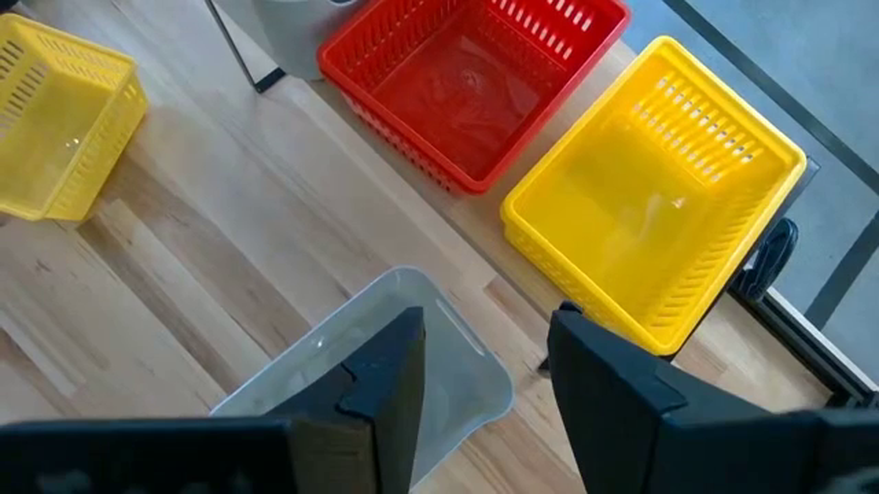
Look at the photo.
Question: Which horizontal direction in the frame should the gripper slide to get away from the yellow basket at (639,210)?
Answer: Left

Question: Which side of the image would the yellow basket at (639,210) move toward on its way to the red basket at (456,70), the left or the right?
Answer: Left

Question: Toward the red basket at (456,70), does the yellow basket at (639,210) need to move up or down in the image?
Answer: Up

